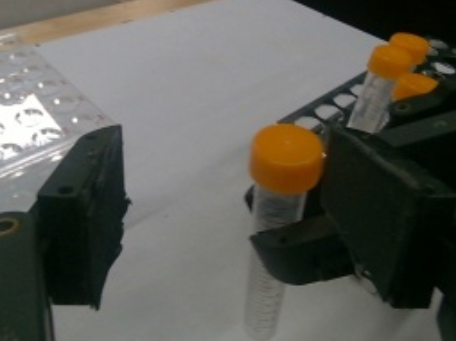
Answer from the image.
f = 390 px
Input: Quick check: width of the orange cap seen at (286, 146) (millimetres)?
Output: about 20 mm
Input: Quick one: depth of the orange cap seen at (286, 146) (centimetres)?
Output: about 11.3 cm
